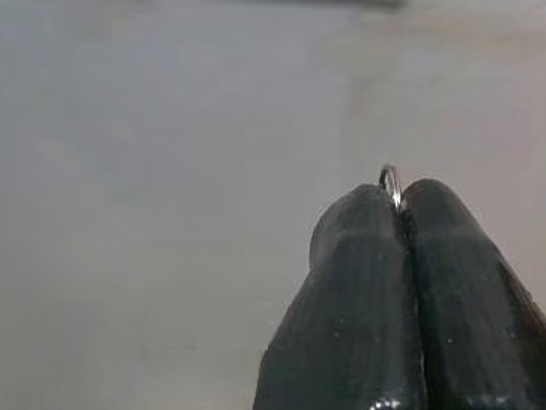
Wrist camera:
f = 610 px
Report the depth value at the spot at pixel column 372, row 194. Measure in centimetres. about 8.9 cm
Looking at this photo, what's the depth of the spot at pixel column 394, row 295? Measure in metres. about 0.065 m
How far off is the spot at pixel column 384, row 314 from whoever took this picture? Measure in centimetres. about 6.2 cm
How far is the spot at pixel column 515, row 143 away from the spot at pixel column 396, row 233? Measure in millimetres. about 428 mm
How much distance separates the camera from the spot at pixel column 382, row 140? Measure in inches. about 19.2 in
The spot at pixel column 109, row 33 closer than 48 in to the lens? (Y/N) Y
